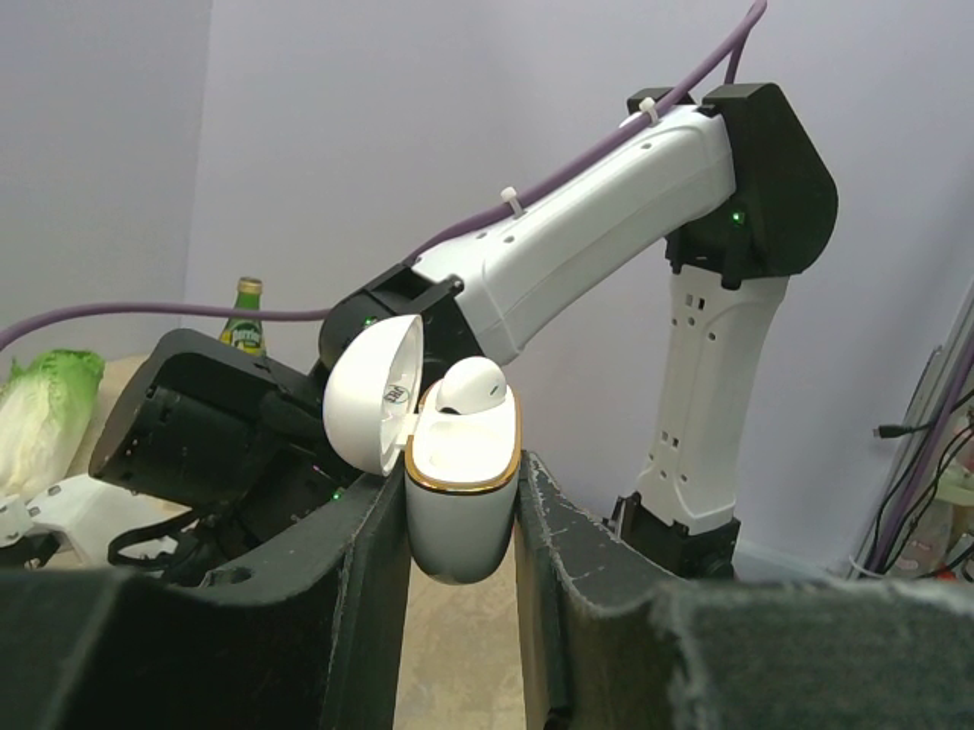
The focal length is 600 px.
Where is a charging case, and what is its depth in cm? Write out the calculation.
Location: (461, 457)
Opposite edges: (361, 334), (509, 538)
Apparent size = sqrt((509 - 361)**2 + (538 - 334)**2) = 252 px
True size ~ 5.2 cm
Distance from the camera = focal length * true size / apparent size = 600 * 5.2 / 252 = 12.4 cm
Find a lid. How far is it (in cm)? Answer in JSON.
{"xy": [373, 380], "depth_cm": 11.8}
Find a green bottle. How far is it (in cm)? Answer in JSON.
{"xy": [241, 333], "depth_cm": 70.0}
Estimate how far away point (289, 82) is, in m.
0.82
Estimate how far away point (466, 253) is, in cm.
29.0
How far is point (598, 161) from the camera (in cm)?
31.9
